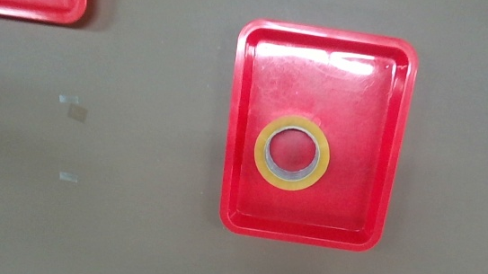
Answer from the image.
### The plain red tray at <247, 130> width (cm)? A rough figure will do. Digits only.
26

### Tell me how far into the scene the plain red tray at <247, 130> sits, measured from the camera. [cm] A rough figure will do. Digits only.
56

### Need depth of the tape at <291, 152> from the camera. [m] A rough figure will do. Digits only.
0.57

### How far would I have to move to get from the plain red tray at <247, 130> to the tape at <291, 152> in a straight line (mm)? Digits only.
79

